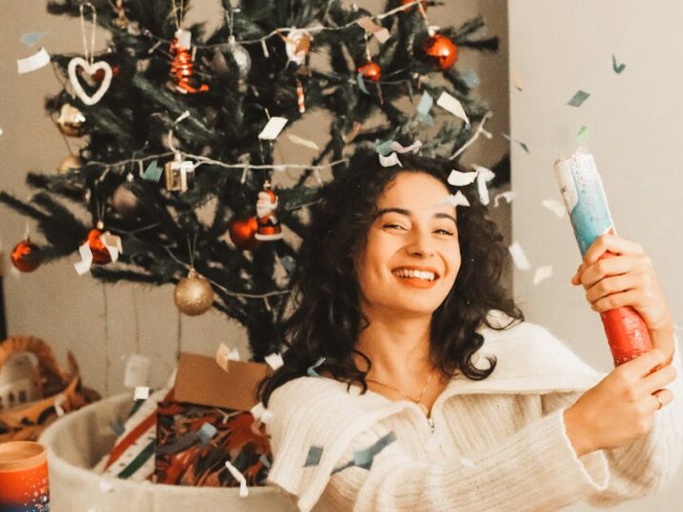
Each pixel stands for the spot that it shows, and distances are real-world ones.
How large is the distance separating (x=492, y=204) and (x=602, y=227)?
3.15 feet

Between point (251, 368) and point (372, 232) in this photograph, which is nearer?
point (372, 232)

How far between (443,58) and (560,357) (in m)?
0.57

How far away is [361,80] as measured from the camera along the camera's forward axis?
185 cm

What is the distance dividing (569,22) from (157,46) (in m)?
0.75

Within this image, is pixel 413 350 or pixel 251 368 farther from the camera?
pixel 251 368

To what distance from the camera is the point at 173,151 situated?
1.85m

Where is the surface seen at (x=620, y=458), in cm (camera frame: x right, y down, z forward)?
(38, 27, 147)

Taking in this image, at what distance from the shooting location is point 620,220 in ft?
6.62

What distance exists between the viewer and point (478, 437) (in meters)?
1.55

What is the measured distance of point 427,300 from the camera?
151 centimetres

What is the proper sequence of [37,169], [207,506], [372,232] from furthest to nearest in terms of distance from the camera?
[37,169], [207,506], [372,232]

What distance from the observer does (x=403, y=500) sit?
53.5 inches

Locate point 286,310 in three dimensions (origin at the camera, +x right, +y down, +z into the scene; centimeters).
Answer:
(-12, 12, 231)

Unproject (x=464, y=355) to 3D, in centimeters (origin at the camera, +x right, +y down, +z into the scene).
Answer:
(18, 15, 160)

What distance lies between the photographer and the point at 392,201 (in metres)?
1.58

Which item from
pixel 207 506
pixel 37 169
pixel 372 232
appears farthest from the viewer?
pixel 37 169

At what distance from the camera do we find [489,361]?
5.29ft

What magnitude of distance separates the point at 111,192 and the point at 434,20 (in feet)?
2.85

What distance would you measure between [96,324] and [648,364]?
2231 millimetres

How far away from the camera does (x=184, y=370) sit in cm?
205

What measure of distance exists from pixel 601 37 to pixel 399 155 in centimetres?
55

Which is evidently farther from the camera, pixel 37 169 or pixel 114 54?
pixel 37 169
